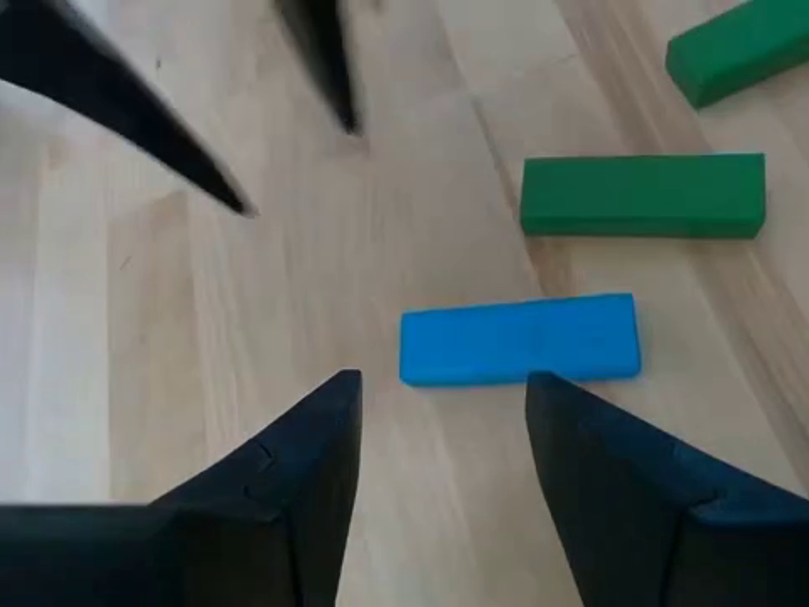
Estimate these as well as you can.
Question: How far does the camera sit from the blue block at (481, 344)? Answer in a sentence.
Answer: It's about 17.9 centimetres away.

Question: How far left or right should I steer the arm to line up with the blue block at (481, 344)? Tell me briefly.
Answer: Roughly 1.8 centimetres right.

